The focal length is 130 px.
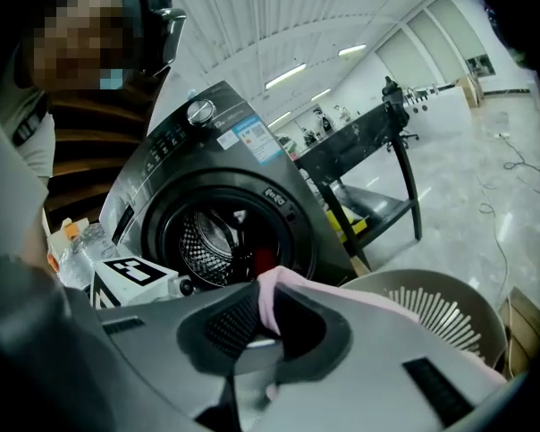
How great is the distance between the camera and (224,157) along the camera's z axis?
0.881 ft

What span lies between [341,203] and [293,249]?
2.643ft

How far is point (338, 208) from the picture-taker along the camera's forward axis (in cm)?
51.4

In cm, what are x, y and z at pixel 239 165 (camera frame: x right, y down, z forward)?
(-6.6, -10.8, 27.6)

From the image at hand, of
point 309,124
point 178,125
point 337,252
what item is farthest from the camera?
point 309,124

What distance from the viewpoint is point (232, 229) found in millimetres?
779

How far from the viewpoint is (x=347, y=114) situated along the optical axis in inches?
146.15

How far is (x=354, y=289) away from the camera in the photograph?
24.0 cm

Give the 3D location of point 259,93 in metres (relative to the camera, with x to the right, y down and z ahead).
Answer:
(-0.267, -3.192, 2.788)

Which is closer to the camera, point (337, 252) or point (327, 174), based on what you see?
point (337, 252)

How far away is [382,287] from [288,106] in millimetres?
5640

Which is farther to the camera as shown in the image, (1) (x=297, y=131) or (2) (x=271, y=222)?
(1) (x=297, y=131)

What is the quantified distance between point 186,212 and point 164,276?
23.0 cm

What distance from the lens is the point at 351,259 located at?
61.1 centimetres

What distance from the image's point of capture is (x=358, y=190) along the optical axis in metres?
0.942

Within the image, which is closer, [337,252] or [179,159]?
[179,159]

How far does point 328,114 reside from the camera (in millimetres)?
3967

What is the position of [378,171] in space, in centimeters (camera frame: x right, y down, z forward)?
(158.7, -65.6, 160.3)

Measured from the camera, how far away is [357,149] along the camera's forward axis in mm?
419

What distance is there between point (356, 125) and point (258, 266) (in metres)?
0.625

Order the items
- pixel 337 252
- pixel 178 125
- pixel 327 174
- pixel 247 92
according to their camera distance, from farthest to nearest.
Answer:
pixel 247 92 > pixel 327 174 > pixel 337 252 > pixel 178 125

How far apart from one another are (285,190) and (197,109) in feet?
0.901

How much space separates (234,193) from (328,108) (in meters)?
5.697
